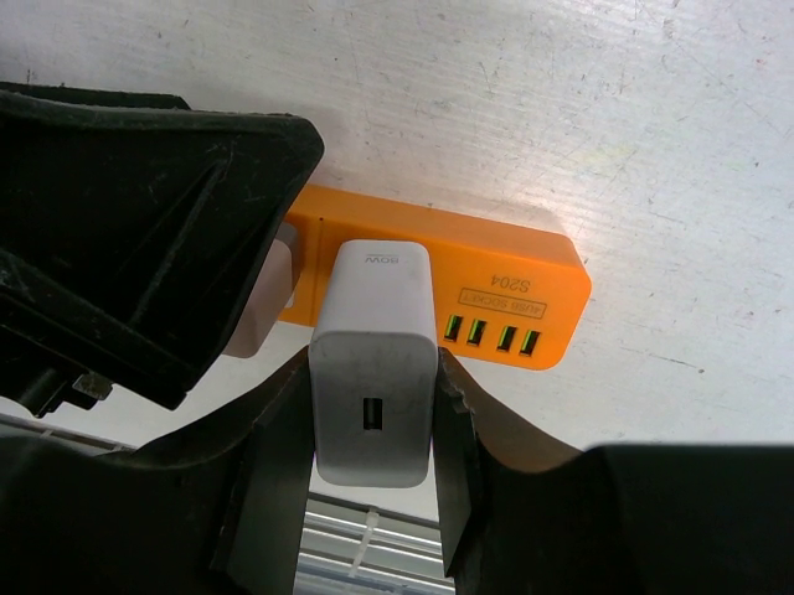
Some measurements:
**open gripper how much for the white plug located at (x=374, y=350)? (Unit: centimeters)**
3.2

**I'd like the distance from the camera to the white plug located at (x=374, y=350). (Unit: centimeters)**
11.9

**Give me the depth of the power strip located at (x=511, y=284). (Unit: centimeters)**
17.9

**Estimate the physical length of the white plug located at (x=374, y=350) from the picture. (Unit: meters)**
0.076

